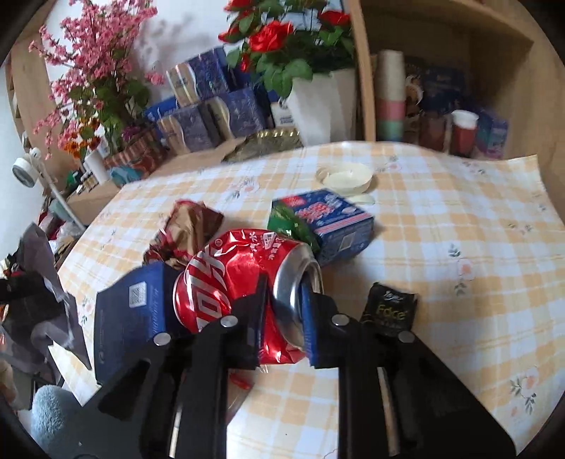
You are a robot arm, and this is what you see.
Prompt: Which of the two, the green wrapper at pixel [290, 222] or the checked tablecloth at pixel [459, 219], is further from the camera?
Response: the checked tablecloth

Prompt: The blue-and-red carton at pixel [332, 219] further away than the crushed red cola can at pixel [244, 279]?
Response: yes

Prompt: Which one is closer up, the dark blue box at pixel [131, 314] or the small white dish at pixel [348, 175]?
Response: the dark blue box

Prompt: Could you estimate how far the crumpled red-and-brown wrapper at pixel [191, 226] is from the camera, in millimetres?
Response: 211 mm

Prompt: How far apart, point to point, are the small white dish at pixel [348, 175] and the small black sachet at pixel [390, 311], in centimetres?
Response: 24 cm

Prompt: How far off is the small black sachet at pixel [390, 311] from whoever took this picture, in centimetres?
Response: 16 cm

